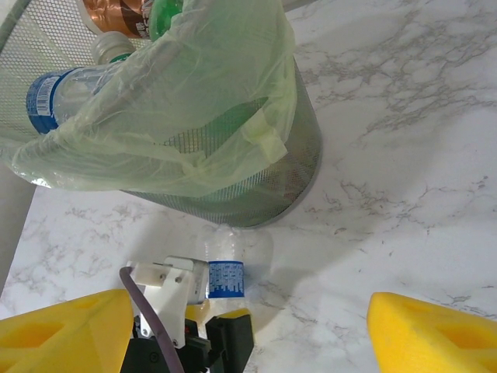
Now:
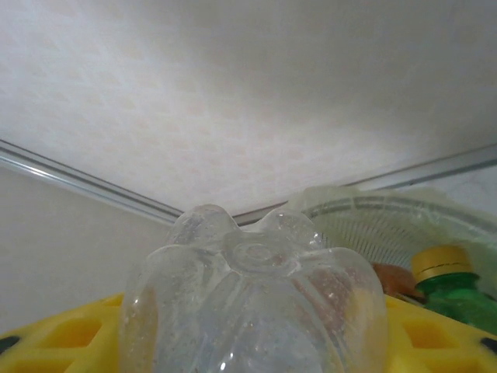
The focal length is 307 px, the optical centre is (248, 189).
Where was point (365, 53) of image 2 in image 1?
out of view
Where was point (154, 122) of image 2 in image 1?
out of view
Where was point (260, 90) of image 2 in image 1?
out of view
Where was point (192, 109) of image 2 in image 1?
out of view
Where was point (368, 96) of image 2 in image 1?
out of view
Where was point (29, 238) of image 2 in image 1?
out of view
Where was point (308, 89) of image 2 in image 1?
out of view
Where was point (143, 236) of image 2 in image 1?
out of view
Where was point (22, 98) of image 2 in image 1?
out of view
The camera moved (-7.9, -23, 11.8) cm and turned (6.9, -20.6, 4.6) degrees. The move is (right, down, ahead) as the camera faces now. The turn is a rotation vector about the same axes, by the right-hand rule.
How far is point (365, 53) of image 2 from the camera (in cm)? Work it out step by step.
Match in image 1: out of view, so can't triangulate
Depth ≈ 30.4 cm
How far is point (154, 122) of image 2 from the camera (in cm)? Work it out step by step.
Match in image 1: out of view, so can't triangulate
Depth ≈ 45.3 cm
